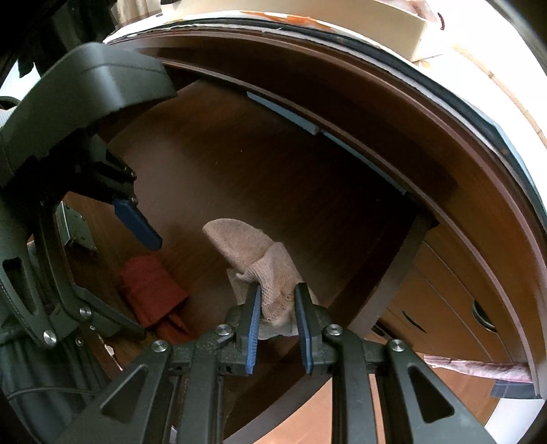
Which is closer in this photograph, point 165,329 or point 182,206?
point 165,329

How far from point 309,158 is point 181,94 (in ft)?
0.897

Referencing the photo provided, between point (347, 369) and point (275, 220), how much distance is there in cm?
16.6

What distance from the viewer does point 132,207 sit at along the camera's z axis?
0.112 metres

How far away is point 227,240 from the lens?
0.143 meters

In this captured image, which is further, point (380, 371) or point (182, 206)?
point (182, 206)

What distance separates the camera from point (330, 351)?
7.1cm

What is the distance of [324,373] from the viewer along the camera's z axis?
68 mm

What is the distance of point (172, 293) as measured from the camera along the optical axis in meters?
0.181

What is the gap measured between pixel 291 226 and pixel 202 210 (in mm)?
97

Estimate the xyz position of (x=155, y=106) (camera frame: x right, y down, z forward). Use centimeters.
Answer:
(-22.1, -23.6, 28.6)

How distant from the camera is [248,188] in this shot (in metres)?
0.224

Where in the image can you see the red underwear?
[150, 290]

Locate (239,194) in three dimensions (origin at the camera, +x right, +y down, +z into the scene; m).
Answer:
(-0.039, -0.043, 0.222)

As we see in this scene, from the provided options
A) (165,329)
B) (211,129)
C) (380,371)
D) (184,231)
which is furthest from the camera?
(211,129)

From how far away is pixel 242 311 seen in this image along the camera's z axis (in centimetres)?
9.5

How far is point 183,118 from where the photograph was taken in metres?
0.269

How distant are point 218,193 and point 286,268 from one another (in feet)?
0.439
